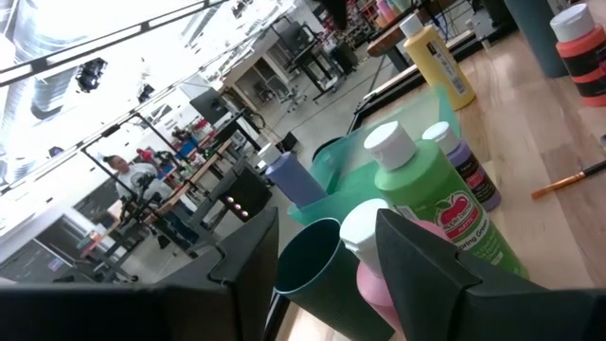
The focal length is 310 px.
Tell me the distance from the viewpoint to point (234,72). about 15.4 feet
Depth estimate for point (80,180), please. about 11.7 feet
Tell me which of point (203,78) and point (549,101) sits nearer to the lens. point (549,101)
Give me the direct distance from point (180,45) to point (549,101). about 15.7 feet
